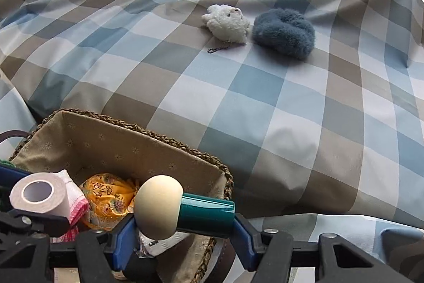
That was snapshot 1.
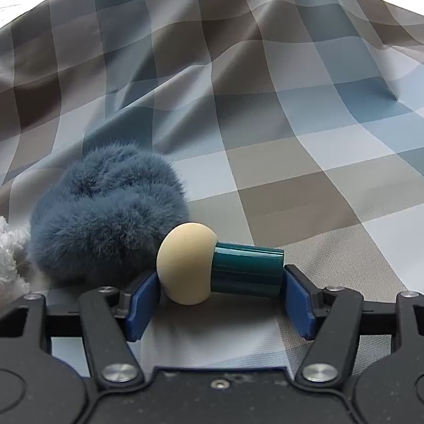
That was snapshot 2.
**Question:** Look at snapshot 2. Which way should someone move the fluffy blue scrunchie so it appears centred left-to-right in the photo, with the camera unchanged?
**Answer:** right

